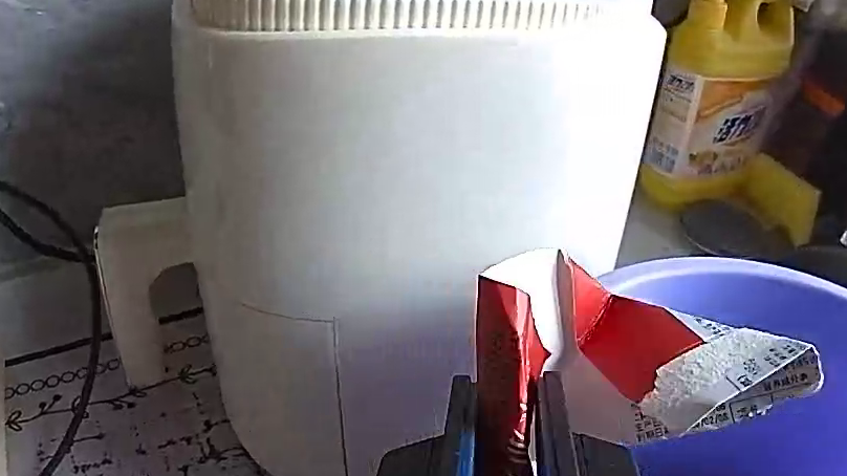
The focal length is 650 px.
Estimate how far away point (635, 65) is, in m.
0.236
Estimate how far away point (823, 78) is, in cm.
65.3
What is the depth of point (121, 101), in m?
0.344
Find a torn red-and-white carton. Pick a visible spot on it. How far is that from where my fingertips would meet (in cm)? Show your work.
Where the fingertips would meet: at (499, 400), depth ≈ 13.1 cm
Torn red-and-white carton: at (644, 371), depth ≈ 12.3 cm
Ahead = object depth − fingertip depth = 12.3 − 13.1 = -0.8 cm
Right of the fingertips ≈ 2.8 cm
Down from the fingertips ≈ -0.7 cm
Straight-line distance = √(ahead² + right² + down²) = √((-0.8)² + 2.8² + (-0.7)²) = 3.0 cm
